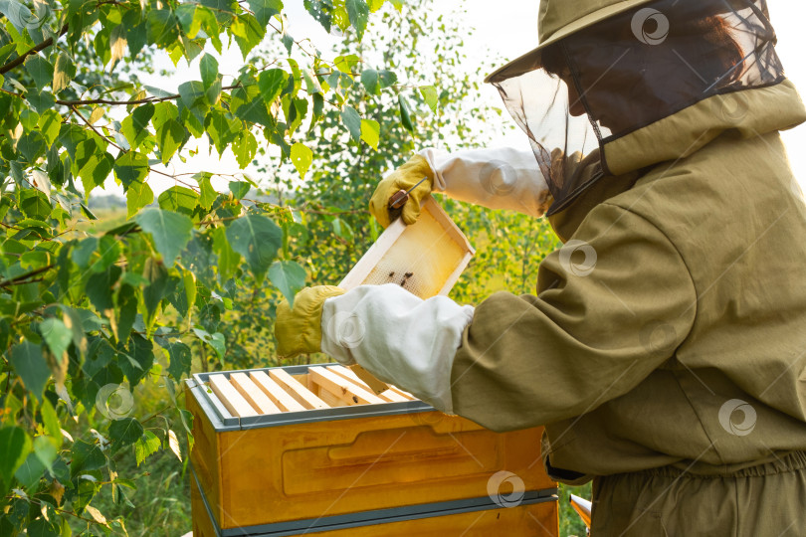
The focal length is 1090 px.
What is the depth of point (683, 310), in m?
1.31
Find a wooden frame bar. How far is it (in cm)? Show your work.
Location: (365, 386)
Edge pixels: (327, 366), (408, 400)
Size in the image = √((408 - 327)² + (400 - 366)²) = 88 px
Actual size ≈ 14.4 cm
Depth = focal length · actual size / size in the image = 1090 · 14.4 / 88 = 178.4 cm
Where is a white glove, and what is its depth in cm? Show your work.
Location: (397, 337)
Edge pixels: (323, 307), (453, 361)
Size in the image = √((453 - 323)² + (361 - 307)²) = 141 px
Actual size ≈ 17.5 cm
Depth = focal length · actual size / size in the image = 1090 · 17.5 / 141 = 135.3 cm
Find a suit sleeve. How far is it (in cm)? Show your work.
Location: (576, 327)
Edge pixels: (461, 415), (676, 252)
Size in the image = √((676 - 461)² + (415 - 252)²) = 270 px
Actual size ≈ 32.6 cm
Depth = focal length · actual size / size in the image = 1090 · 32.6 / 270 = 131.6 cm
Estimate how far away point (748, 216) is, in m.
1.34
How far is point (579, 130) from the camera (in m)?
1.45
